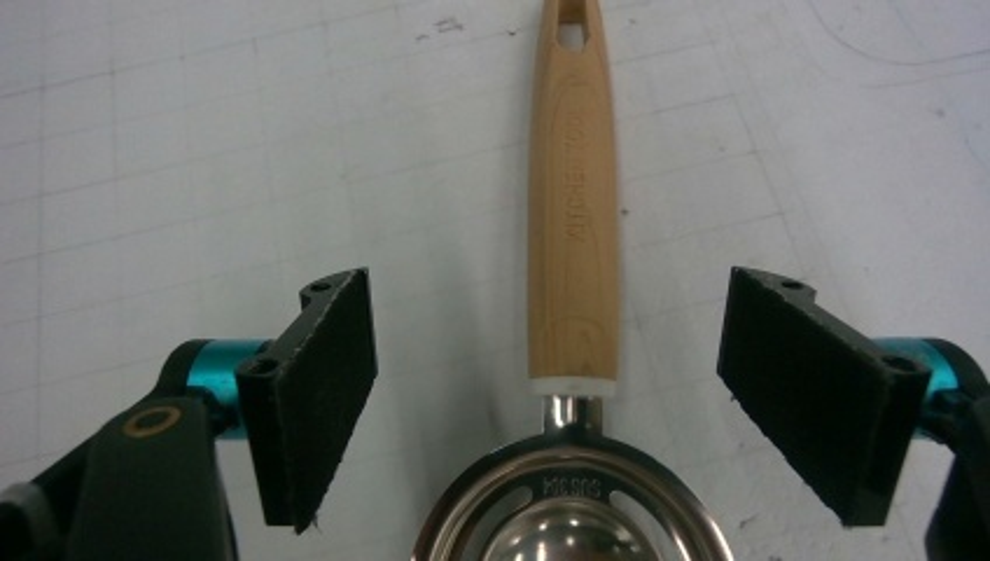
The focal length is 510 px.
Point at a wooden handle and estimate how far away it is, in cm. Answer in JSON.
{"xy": [573, 211], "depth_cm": 12.4}
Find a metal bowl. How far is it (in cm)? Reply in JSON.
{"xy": [573, 517], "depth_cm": 11.7}
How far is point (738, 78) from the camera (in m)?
0.152
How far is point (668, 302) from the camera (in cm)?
13.6
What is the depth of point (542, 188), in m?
0.128
